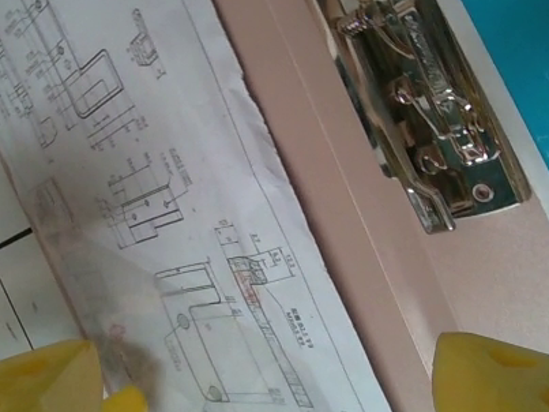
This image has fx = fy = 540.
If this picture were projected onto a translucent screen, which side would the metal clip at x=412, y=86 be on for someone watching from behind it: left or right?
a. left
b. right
a

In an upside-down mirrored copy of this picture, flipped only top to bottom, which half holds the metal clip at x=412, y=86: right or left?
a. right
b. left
a

